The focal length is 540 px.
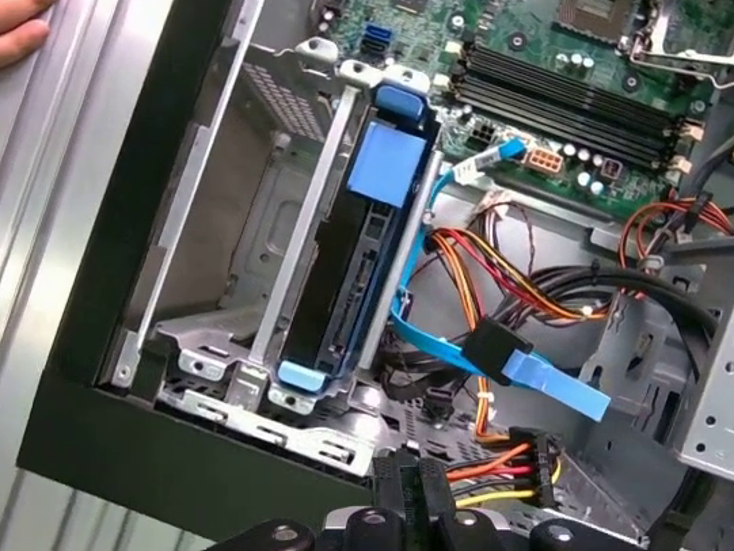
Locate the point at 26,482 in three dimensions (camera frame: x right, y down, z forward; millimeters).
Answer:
(-232, 141, 367)

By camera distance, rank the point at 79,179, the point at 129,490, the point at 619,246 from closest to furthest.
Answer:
1. the point at 129,490
2. the point at 619,246
3. the point at 79,179

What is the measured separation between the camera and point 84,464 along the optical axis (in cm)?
18.4

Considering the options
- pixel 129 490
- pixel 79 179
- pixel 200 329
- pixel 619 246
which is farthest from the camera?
pixel 79 179

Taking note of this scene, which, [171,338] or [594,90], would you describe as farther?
[594,90]

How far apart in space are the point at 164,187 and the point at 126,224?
1.8 cm

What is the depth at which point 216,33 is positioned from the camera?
181mm

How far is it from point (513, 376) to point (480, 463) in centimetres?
4.6

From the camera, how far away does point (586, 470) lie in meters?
0.311

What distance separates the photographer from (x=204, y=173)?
0.191 m

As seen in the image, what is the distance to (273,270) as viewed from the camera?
1.158 ft

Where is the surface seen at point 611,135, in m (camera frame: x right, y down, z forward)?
(0.149, -0.086, 0.322)

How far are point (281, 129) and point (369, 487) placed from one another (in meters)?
0.231

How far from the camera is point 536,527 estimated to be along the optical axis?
10.7 cm

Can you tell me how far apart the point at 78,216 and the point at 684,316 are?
1.211 feet

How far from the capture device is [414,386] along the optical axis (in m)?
0.285

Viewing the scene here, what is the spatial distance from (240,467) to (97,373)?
5.9cm

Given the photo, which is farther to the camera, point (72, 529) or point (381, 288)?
point (72, 529)

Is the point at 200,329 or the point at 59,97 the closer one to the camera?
the point at 200,329

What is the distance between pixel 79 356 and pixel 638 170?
1.040 ft

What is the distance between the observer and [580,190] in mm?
330

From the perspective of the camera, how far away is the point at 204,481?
18.2 cm

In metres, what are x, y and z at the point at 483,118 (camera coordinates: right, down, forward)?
(0.073, -0.097, 0.331)
